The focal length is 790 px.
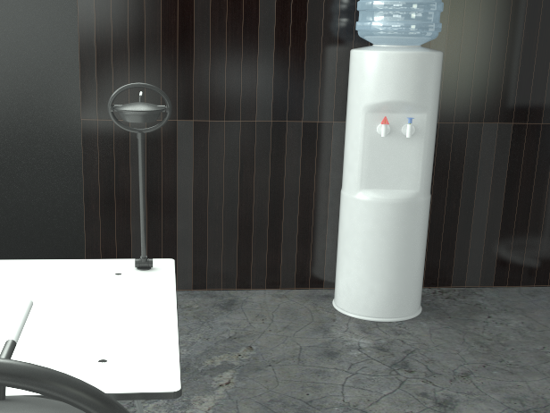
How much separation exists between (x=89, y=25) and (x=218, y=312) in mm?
1483

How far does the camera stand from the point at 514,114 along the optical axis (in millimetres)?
4062

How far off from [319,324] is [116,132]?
133cm

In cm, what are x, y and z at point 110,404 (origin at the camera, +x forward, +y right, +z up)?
(33, -7, -8)

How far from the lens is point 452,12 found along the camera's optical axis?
390cm

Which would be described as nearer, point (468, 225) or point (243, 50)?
point (243, 50)

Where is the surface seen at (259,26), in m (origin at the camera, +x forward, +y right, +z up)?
(3.79, -0.08, 0.86)

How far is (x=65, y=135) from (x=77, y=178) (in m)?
0.22

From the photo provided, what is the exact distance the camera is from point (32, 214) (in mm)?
3873

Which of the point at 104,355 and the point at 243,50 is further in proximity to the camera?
the point at 243,50

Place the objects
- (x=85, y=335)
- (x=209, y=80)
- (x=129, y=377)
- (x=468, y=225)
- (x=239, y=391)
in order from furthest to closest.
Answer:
1. (x=468, y=225)
2. (x=209, y=80)
3. (x=239, y=391)
4. (x=85, y=335)
5. (x=129, y=377)

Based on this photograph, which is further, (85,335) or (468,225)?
(468,225)

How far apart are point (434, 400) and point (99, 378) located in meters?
1.75

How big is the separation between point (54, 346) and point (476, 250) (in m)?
2.98

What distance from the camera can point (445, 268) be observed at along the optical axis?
4236 millimetres

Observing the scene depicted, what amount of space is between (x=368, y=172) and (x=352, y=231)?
0.29 m

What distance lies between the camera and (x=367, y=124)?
3556 millimetres

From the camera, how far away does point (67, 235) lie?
3.92 m

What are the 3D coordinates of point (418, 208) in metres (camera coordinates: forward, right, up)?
(3.64, 0.65, -0.01)

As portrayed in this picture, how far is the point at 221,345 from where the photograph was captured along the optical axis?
340cm

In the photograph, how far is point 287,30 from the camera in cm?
381

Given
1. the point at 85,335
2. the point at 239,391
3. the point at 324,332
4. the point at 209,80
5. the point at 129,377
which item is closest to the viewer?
the point at 129,377

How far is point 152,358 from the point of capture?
1.65m
